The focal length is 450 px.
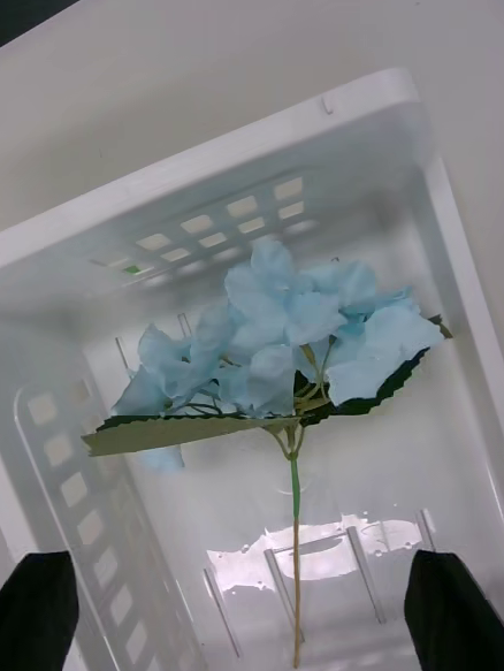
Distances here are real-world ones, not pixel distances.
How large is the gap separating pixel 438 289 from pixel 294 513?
0.178m

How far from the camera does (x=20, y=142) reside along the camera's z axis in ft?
1.023

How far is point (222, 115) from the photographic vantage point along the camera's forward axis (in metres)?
0.298

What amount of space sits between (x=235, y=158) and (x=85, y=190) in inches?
6.75

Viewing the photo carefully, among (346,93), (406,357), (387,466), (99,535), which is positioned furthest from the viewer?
(387,466)

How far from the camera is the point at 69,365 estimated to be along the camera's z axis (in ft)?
0.958

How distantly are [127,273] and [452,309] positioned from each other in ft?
0.648

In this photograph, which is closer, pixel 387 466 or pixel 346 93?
pixel 346 93

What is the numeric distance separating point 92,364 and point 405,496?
23.2cm

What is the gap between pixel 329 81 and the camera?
0.290m

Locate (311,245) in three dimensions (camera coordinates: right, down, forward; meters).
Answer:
(0.038, -0.058, 0.291)

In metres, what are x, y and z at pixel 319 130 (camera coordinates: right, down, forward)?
(0.027, -0.082, 0.181)

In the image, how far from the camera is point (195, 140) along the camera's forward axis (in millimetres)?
301

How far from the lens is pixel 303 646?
31.9 cm

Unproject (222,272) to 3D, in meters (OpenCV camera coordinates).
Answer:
(-0.019, -0.041, 0.295)

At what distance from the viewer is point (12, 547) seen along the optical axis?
216mm

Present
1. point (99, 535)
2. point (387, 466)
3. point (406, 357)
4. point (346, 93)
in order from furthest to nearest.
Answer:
1. point (387, 466)
2. point (99, 535)
3. point (406, 357)
4. point (346, 93)

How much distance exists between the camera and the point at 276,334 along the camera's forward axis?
8.29 inches

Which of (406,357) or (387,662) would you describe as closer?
(406,357)

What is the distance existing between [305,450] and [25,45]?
0.336m

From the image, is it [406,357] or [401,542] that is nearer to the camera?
[406,357]

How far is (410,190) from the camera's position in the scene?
275mm

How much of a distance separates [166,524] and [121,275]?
17.9cm
